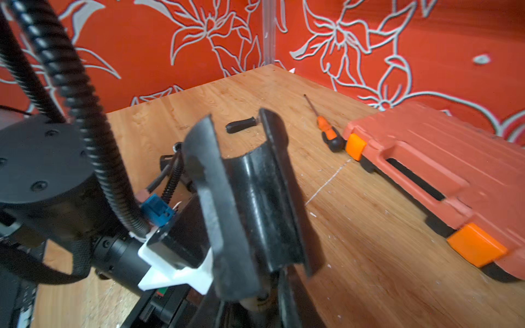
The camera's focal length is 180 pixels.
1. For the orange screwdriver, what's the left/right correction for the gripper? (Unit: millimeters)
148 mm right
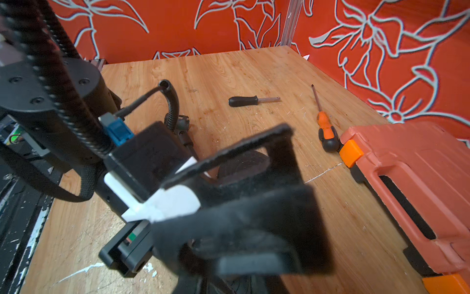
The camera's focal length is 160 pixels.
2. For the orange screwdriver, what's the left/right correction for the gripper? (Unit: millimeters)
193 mm right
